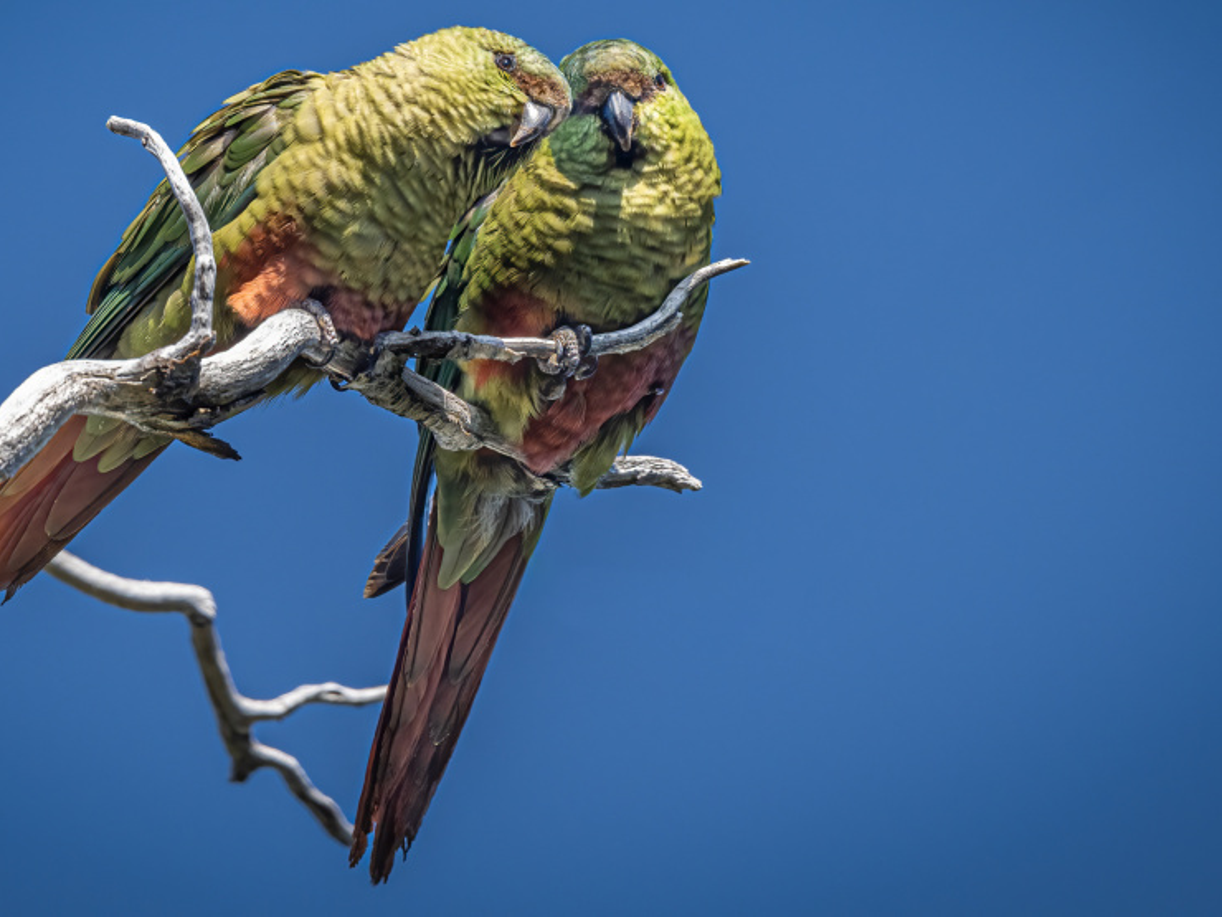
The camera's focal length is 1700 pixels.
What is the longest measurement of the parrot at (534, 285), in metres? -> Roughly 0.315 m.
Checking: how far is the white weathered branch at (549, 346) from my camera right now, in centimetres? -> It's about 58.7 cm away.
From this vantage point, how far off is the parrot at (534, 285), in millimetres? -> 613 mm.
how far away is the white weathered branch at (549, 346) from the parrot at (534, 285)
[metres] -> Estimated: 0.035 m.
